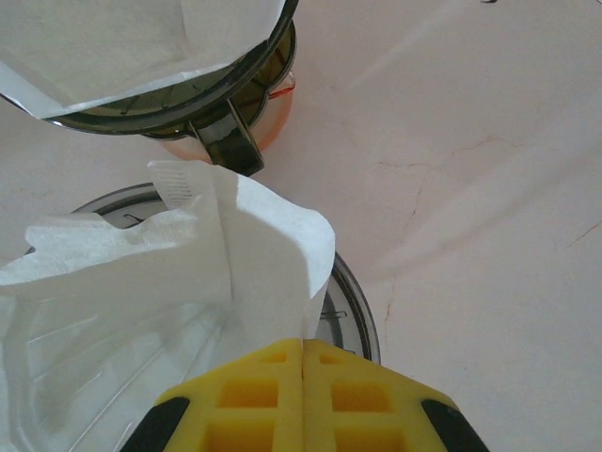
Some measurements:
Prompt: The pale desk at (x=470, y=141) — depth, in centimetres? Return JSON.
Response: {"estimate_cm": 26.8}

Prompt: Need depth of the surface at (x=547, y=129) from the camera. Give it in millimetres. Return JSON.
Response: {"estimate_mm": 269}

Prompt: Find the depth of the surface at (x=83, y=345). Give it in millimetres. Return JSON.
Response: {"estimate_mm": 130}

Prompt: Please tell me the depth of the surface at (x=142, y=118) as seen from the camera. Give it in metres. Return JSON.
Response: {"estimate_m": 0.099}

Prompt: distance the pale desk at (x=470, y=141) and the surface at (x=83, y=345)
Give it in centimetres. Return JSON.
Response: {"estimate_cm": 26.5}

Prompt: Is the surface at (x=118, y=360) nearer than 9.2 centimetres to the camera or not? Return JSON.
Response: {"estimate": false}

